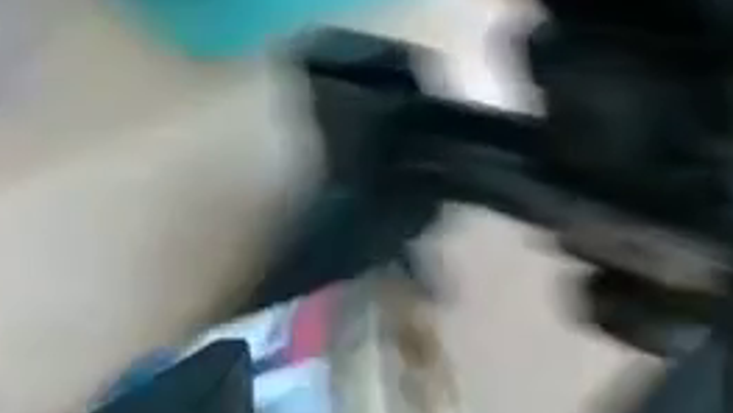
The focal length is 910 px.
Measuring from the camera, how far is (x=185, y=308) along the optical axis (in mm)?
206

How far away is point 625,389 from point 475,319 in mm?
66

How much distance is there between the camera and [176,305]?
0.20 metres

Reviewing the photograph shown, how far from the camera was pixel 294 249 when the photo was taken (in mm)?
189

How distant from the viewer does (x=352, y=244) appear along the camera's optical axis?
7.63 inches

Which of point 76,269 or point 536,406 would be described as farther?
point 536,406

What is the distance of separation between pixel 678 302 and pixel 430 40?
0.648ft

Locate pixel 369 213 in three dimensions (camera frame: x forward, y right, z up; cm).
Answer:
(19.6, 0.1, -0.2)

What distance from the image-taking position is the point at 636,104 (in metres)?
0.17

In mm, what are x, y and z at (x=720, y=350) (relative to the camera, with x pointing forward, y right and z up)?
(132, 53, -21)

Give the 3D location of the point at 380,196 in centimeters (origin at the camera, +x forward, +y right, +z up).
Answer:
(19.9, 0.3, 0.2)

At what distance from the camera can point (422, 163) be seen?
0.20 metres

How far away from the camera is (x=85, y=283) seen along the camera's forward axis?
0.634 ft

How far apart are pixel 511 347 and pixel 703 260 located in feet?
0.38

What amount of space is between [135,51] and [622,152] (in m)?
0.14

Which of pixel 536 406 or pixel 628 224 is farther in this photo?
pixel 536 406

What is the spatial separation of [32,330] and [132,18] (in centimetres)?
10.5

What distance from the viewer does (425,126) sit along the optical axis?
0.20 m

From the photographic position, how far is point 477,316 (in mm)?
270

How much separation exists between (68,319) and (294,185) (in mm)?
83
